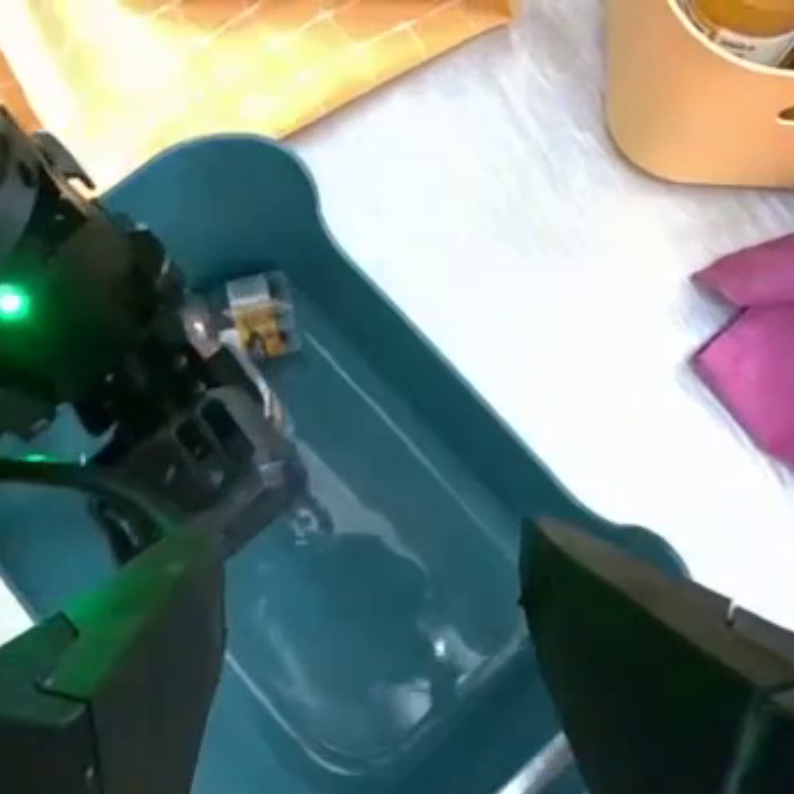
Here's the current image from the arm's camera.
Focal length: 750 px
Give me the side offset to the teal bin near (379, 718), measured from the fingertips.
Answer: Right 0.024 meters
how far forward must the claw go to be level with the teal bin
Answer: About 0.189 meters
